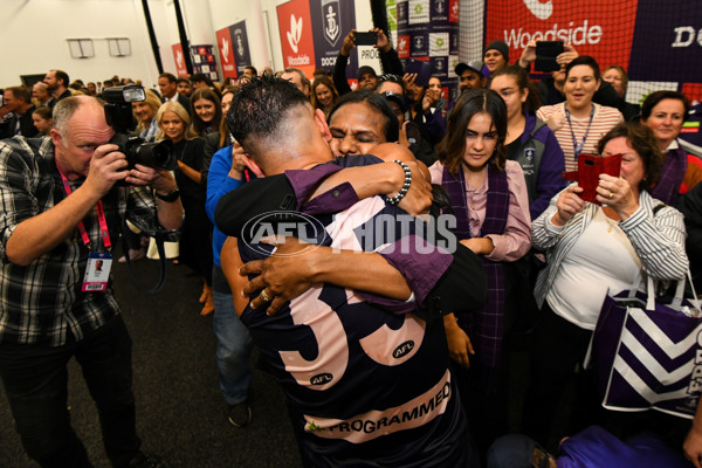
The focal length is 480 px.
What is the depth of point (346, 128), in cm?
126.3
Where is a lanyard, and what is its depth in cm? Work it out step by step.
Position in the image: (98, 218)
Edge pixels: (56, 163), (110, 249)
Size in the image = √((110 − 56)² + (249 − 163)²) = 102 px
True size ≈ 28.2 cm
Distance from the camera = focal length × true size / size in the image = 480 × 28.2 / 102 = 132.7 cm
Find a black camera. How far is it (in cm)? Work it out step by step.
Position in the image: (128, 123)
Edge pixels: (108, 88), (162, 170)
Size in the image = √((162 − 108)² + (170 − 88)²) = 98 px
True size ≈ 24.4 cm
Distance from the camera = focal length × true size / size in the image = 480 × 24.4 / 98 = 119.5 cm
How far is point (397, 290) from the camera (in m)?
0.816
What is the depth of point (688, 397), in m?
1.251
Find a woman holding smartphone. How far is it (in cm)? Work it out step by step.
Position in the image: (596, 270)
Edge pixels: (535, 439), (647, 130)
Size in the image = √((647 − 535)² + (439 − 130)²) = 329 px
True size ≈ 98.1 cm
Distance from the camera = focal length × true size / size in the image = 480 × 98.1 / 329 = 143.1 cm
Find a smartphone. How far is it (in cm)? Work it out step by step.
Position in the image: (593, 173)
Edge pixels: (578, 193), (619, 153)
Size in the image = √((619 − 578)² + (193 − 153)²) = 57 px
True size ≈ 14.7 cm
Distance from the camera = focal length × true size / size in the image = 480 × 14.7 / 57 = 123.8 cm
